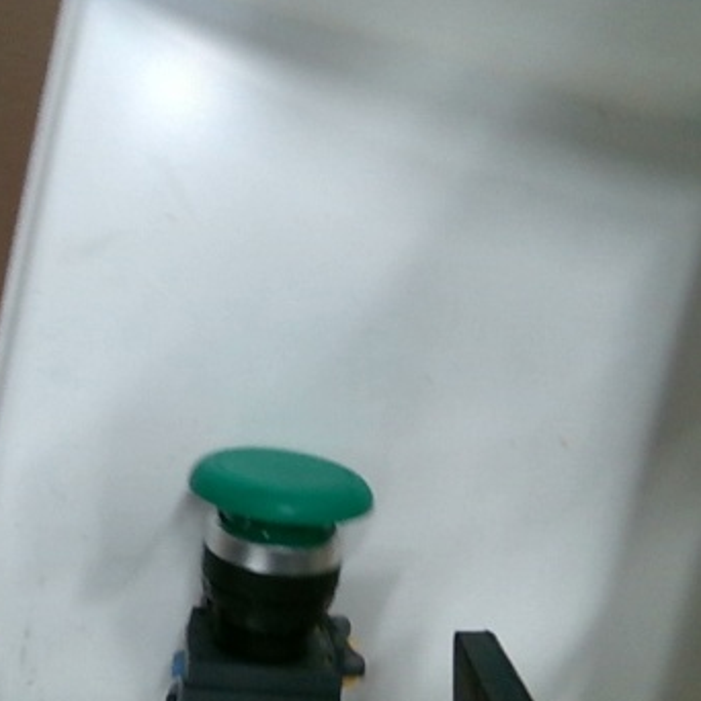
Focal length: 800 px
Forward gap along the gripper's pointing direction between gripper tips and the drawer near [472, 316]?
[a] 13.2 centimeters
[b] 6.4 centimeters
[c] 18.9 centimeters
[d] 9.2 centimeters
[b] 6.4 centimeters
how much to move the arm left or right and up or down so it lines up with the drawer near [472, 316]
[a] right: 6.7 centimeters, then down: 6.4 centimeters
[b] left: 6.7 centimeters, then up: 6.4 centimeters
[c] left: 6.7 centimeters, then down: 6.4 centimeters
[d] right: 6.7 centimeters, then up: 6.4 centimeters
[d] right: 6.7 centimeters, then up: 6.4 centimeters
